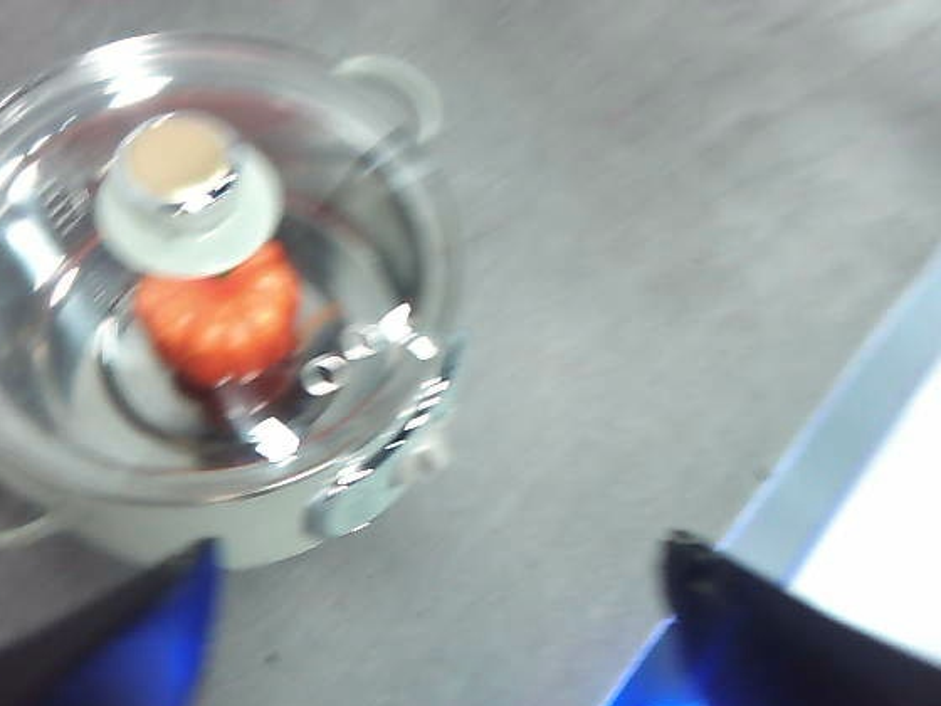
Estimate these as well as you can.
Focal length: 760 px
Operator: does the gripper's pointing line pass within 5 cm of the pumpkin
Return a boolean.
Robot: False
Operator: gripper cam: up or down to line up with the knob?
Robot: I'd say up.
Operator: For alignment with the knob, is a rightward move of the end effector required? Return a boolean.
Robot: False
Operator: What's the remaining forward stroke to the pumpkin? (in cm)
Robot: 26.2 cm or so.
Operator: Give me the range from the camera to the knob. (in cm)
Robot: Maybe 29.6 cm.
